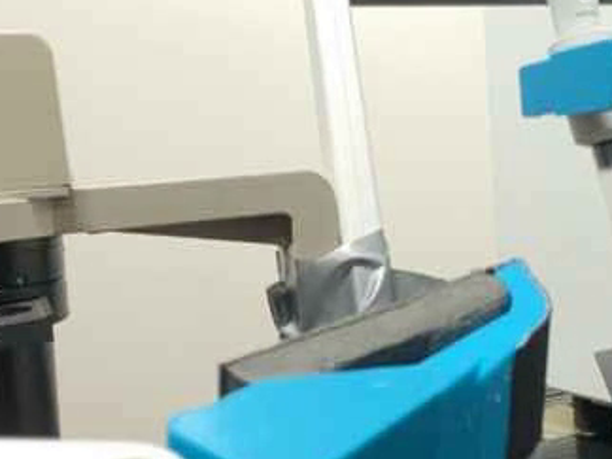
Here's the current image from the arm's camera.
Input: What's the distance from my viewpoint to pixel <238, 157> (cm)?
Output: Roughly 109.8 cm.
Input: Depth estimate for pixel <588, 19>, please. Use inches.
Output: Depth: 16.9 in.
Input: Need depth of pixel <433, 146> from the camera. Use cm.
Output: Maybe 116.1 cm.
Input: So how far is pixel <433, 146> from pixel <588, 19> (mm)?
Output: It's about 733 mm.
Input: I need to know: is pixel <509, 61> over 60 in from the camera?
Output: No
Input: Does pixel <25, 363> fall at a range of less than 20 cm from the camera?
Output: No
